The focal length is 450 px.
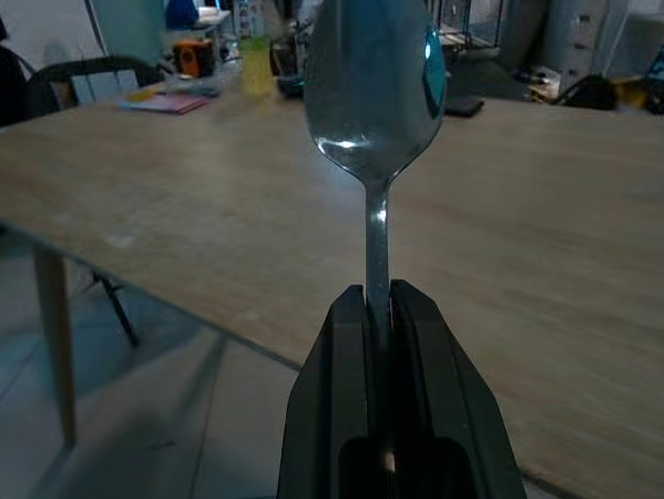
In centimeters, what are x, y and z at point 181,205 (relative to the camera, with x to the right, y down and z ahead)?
(-14.5, -4.2, 43.1)

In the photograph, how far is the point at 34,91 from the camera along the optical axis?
3.513ft

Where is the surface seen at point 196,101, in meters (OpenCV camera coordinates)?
(-0.227, -0.249, 0.747)

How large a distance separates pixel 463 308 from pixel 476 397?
22.6cm

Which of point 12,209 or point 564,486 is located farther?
point 12,209

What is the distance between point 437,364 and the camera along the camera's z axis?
0.076 metres

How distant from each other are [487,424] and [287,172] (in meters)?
0.435

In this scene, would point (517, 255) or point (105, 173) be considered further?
point (105, 173)

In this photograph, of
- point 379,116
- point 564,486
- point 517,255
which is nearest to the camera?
point 379,116

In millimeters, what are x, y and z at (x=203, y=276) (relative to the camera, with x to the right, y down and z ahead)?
(-95, 20, 333)

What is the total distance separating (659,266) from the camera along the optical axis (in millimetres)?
318

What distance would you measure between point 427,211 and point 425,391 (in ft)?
1.110

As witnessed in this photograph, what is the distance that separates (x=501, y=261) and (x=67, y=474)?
93.2 cm

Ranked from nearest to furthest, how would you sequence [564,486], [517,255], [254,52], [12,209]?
[564,486]
[517,255]
[12,209]
[254,52]

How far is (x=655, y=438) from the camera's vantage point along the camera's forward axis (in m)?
0.211

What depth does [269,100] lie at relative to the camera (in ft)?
2.442

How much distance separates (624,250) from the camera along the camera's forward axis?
1.105 ft

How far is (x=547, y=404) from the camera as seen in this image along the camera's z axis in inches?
8.97

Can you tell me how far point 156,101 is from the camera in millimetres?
757

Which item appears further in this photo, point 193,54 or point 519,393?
point 193,54

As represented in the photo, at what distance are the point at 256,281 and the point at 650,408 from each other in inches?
9.41

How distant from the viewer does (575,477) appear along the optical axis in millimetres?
197
